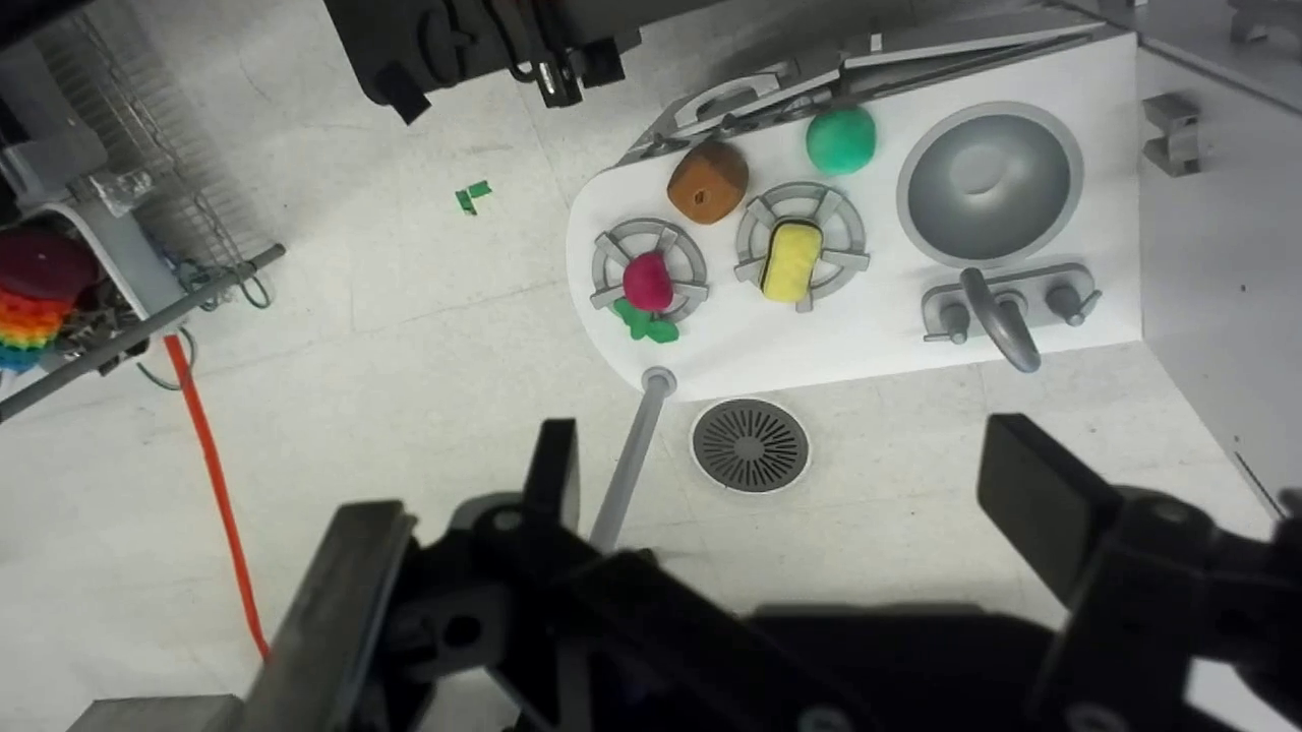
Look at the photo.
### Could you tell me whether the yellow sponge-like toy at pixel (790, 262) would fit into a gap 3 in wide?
Yes

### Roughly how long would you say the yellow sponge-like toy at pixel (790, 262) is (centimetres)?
I'd put the yellow sponge-like toy at pixel (790, 262) at 8.3 cm.

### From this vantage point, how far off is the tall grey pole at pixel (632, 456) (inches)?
That's 32.9 in.

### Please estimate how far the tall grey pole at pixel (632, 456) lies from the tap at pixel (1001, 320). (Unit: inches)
About 15.9 in apart.

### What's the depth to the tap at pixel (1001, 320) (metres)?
That's 0.620 m.

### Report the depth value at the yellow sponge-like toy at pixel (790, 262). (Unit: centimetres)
The yellow sponge-like toy at pixel (790, 262) sits about 75.8 cm away.

